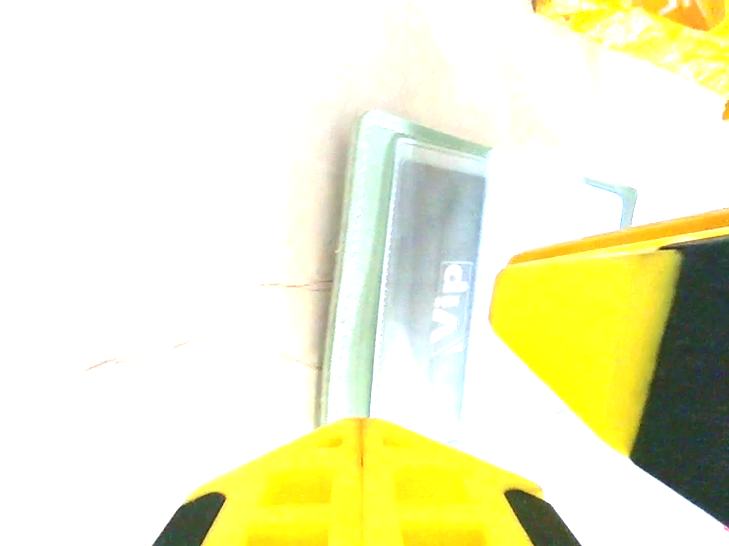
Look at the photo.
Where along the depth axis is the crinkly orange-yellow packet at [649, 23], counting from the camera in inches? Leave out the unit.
5.8
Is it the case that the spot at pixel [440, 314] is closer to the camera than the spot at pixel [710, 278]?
No
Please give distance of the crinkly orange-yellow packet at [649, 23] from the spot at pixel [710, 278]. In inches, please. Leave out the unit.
5.1
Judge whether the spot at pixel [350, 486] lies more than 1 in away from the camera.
Yes
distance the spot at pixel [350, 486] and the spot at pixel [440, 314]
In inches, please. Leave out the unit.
3.2
